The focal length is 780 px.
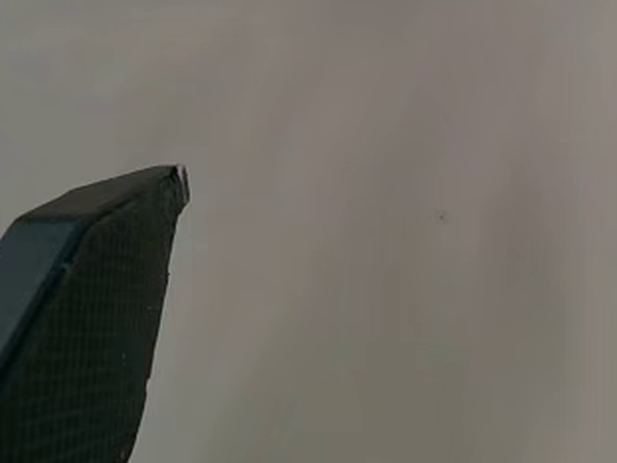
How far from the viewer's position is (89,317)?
7.6 cm

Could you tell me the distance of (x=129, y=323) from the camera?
8.8cm

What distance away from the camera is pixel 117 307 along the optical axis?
8.3cm

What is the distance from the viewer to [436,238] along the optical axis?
0.21 m

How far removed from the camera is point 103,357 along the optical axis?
3.14 inches

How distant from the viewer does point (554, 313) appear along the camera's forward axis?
7.41 inches

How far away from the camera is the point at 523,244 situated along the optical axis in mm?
206

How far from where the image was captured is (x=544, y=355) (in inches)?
7.08

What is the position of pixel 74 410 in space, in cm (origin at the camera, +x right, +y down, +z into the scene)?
(-2.0, 1.5, 7.4)

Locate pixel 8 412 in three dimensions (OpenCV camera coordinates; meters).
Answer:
(-0.022, 0.013, 0.064)

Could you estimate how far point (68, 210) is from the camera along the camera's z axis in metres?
0.08
